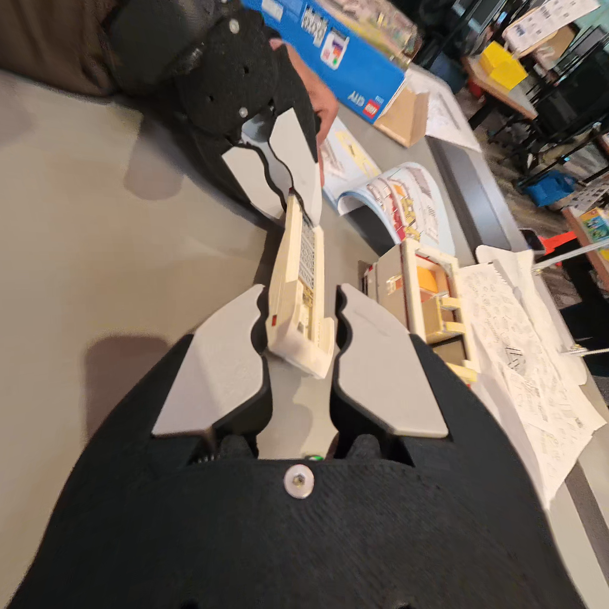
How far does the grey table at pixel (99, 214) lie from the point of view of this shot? 7.7 inches
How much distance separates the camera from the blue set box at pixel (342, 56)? 14.2 inches
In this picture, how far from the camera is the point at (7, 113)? 7.7 inches
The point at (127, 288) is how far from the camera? 7.3 inches
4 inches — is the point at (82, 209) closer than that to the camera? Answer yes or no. no
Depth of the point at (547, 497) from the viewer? 9.8 inches
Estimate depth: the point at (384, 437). 2.5 inches
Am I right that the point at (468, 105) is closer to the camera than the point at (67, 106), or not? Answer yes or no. no
